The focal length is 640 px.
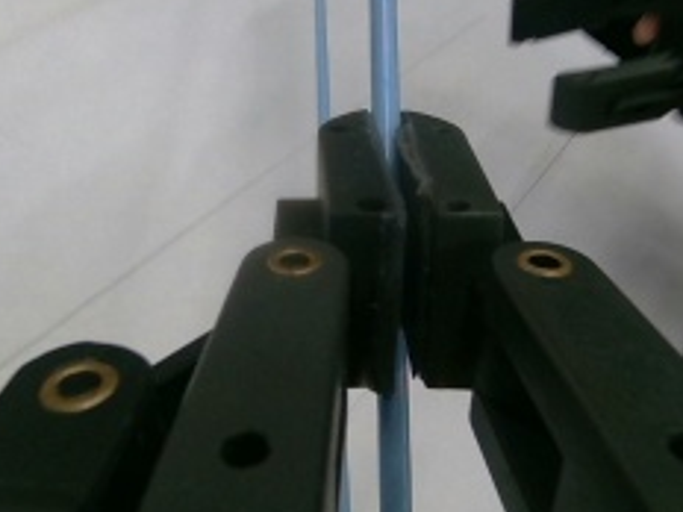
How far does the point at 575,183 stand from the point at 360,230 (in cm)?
29.3

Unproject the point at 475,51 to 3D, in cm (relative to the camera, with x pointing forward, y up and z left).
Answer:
(38.5, 12.5, -8.2)

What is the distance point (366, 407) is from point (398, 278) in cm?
15.7

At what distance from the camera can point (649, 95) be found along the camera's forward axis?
0.21 meters

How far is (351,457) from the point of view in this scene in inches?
9.02

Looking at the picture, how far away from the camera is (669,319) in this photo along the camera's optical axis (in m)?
0.32

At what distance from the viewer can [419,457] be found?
9.38 inches

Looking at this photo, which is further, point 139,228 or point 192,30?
point 192,30

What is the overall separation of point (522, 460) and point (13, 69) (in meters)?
0.26

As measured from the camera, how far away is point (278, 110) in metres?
0.30

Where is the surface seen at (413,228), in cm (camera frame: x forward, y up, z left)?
(9.6, 0.4, -1.1)

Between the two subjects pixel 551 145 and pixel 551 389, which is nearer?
pixel 551 389

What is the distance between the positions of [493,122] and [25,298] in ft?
0.83

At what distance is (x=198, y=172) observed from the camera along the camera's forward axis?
267 mm

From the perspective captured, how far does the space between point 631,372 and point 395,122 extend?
0.07 m

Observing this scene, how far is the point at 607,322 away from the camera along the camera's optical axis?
2.74 inches

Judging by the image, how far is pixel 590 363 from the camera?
0.06 m

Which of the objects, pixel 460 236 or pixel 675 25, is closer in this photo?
pixel 460 236

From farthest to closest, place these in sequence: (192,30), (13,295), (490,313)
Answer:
(192,30) > (13,295) > (490,313)

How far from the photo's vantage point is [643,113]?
21.9 centimetres

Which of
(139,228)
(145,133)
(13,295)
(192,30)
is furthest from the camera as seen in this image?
(192,30)

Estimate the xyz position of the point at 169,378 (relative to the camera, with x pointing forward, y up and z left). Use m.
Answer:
(0.073, -0.014, 0.020)

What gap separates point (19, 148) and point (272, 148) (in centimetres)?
10.3
